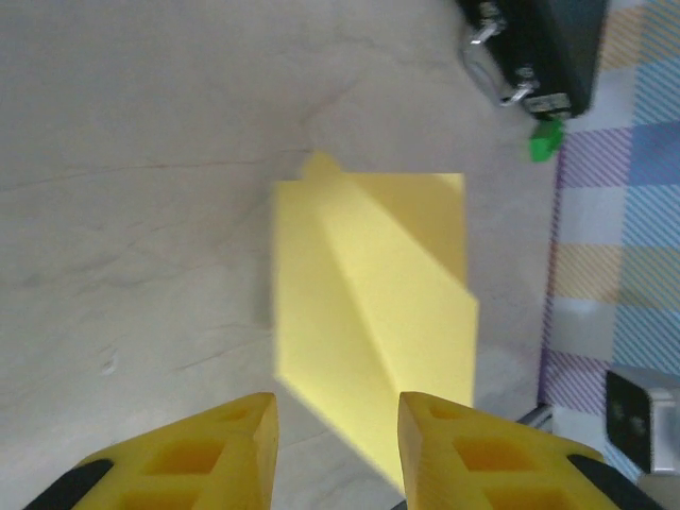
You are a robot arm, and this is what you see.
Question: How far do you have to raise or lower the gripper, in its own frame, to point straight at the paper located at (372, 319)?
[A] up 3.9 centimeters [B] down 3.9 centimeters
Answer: B

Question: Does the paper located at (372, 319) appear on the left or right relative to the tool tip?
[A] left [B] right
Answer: B

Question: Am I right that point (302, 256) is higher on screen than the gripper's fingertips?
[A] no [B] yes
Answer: B

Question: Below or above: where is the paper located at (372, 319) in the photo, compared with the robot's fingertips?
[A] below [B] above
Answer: B

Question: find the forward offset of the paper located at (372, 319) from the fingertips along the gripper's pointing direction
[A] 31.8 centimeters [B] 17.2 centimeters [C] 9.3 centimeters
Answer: C

